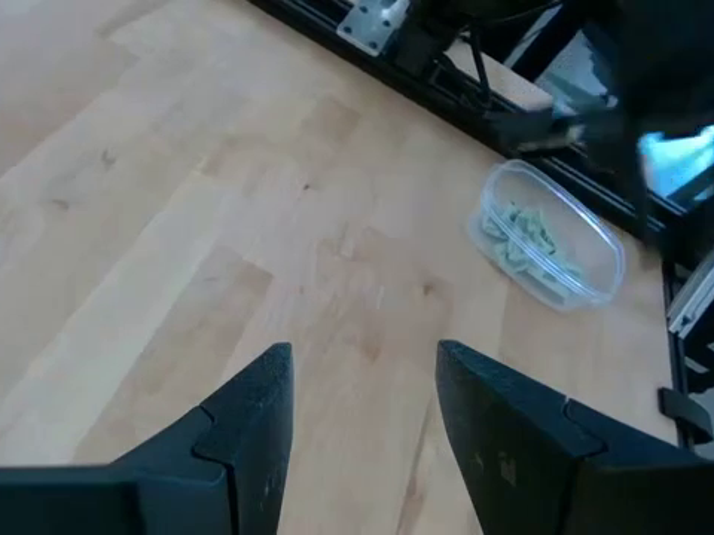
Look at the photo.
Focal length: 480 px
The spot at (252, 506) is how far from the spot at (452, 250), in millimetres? 383 millimetres
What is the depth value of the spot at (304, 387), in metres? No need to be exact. 0.31 metres
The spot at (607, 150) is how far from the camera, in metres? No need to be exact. 0.29 metres
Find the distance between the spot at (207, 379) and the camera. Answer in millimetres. 286 millimetres
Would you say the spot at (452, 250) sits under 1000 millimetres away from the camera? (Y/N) Y
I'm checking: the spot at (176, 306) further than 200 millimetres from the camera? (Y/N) Y
